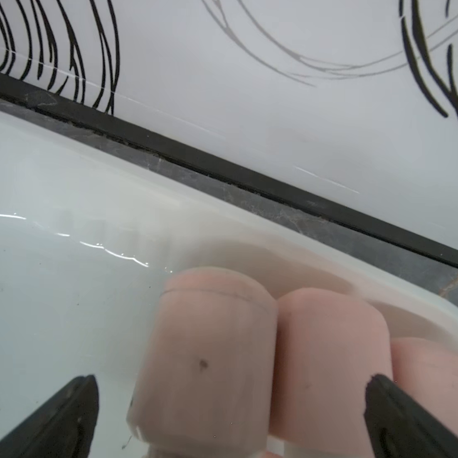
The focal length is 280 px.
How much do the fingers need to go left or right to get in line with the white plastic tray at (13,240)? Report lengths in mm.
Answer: left by 136
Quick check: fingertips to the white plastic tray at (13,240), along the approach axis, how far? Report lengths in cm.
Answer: 8.8
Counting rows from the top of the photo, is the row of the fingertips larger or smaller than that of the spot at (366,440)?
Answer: smaller
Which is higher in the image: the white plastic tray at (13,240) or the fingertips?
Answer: the white plastic tray at (13,240)
